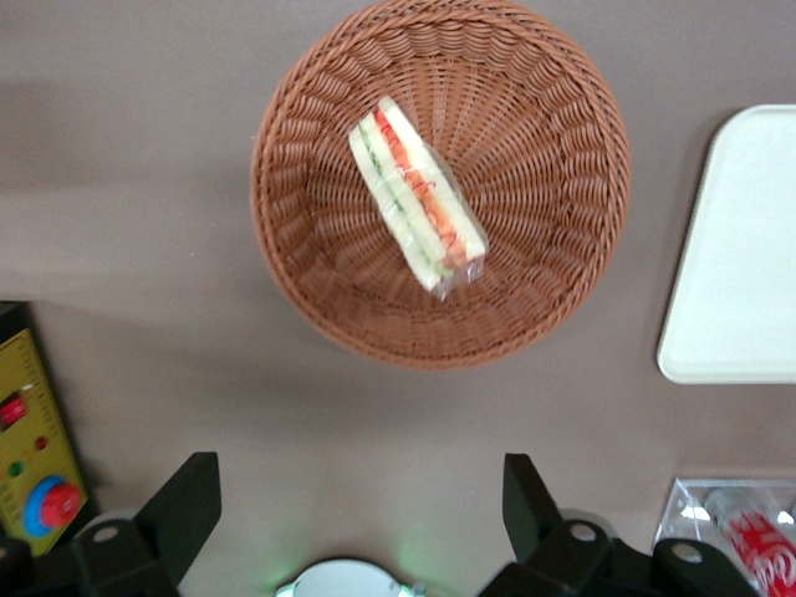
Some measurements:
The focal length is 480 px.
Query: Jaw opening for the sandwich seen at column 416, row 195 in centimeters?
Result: 5.5
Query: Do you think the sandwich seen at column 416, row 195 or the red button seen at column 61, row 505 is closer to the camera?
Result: sandwich
